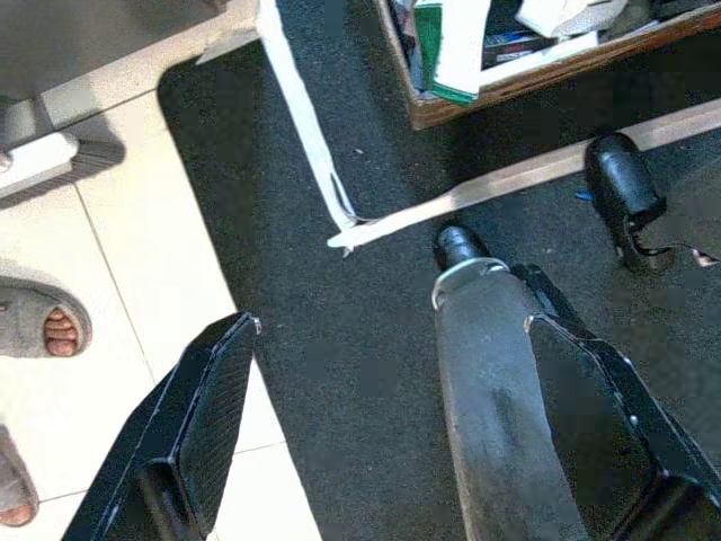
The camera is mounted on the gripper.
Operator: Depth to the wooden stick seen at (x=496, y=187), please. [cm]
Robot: Approximately 59.3 cm.
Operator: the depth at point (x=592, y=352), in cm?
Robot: Approximately 8.3 cm.
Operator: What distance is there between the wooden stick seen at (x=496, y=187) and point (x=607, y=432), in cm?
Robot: Approximately 55.0 cm.
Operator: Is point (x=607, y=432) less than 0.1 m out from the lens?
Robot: Yes.
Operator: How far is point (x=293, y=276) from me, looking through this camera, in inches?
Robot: Approximately 25.2 in.
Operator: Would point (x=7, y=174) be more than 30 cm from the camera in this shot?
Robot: Yes.
